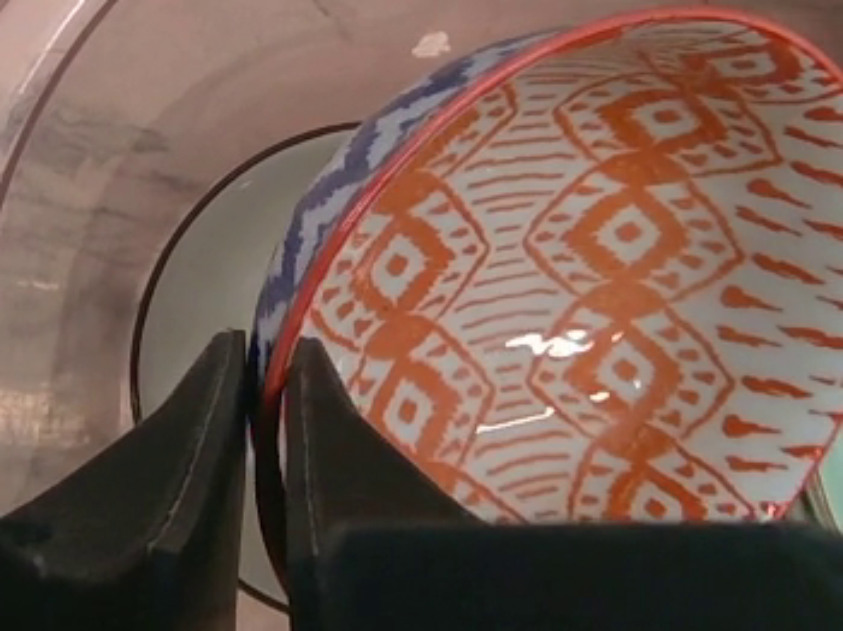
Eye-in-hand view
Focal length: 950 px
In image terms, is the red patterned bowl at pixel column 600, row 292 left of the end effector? no
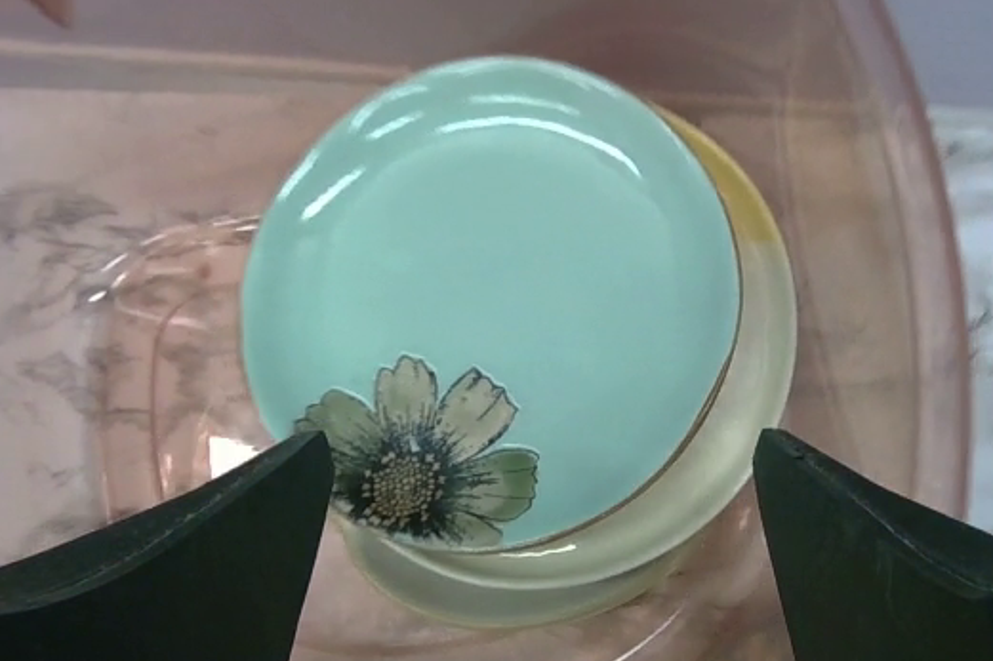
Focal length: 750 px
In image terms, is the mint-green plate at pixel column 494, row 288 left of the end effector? yes
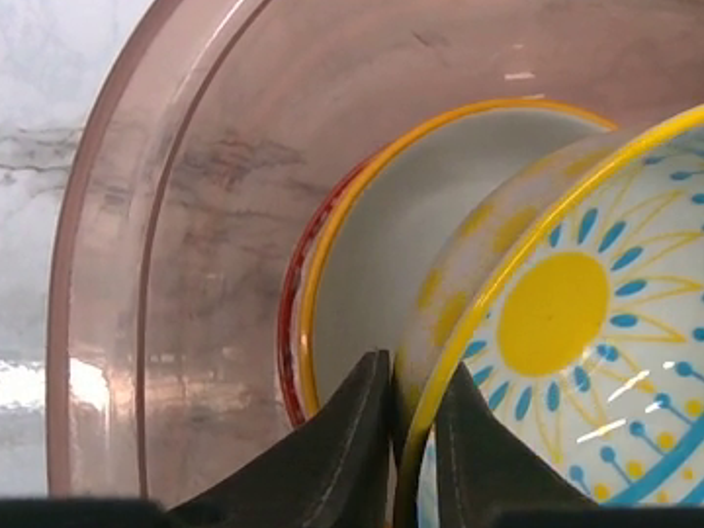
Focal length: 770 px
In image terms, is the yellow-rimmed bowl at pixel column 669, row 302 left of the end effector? no
